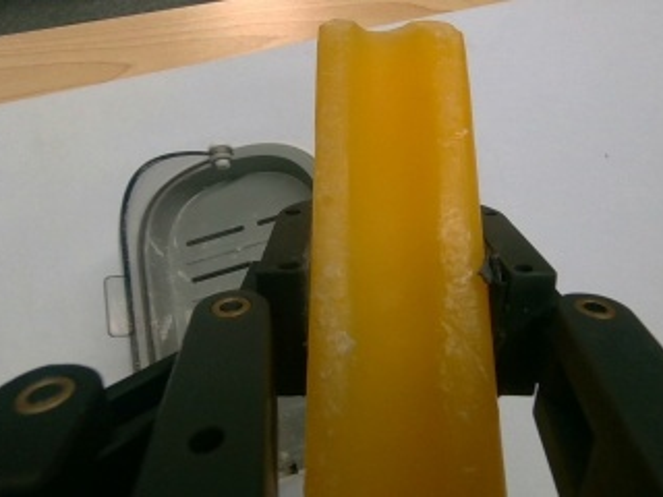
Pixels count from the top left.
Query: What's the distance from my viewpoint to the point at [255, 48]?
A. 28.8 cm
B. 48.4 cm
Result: A.
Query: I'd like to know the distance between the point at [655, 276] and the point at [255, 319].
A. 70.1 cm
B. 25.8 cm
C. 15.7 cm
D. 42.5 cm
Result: B.
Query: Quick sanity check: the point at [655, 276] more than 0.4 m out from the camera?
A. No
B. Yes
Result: A.
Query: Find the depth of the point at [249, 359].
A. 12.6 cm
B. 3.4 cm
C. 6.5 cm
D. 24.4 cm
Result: C.
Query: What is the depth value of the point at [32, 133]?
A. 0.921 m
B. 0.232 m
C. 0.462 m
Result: B.
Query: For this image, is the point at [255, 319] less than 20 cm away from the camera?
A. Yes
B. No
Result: A.
